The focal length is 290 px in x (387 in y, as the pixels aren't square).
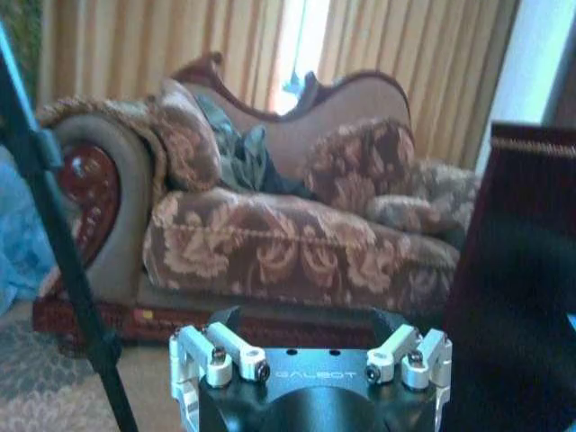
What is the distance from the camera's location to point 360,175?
5.595ft

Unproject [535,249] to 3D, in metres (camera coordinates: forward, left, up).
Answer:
(0.651, -0.542, -0.051)

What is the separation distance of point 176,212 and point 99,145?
0.25 meters

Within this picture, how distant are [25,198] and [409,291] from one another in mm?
1501

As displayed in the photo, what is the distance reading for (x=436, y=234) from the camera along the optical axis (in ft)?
4.46

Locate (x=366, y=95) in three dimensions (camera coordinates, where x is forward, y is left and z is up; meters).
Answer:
(2.015, -0.511, 0.638)

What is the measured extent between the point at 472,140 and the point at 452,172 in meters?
1.74

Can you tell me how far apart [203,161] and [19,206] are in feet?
2.49

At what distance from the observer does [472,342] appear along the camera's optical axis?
75.6cm

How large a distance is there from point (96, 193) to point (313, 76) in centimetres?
145.8

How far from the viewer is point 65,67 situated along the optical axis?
204.4 cm

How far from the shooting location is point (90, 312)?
0.39 m

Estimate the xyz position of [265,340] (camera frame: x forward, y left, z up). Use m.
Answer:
(1.080, 0.102, -0.336)

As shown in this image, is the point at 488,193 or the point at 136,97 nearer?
the point at 488,193

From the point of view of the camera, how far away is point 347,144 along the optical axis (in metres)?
1.71

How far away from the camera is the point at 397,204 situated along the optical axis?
1.39 metres

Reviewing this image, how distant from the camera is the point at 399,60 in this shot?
2.64 metres

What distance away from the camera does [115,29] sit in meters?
2.08

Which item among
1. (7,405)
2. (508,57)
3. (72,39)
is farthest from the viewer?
(508,57)

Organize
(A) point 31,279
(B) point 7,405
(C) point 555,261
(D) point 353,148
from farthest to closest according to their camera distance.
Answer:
(D) point 353,148 > (A) point 31,279 > (B) point 7,405 > (C) point 555,261

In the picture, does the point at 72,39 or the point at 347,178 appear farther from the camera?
the point at 72,39

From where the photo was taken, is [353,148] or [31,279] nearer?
[31,279]

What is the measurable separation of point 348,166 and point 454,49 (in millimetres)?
1840
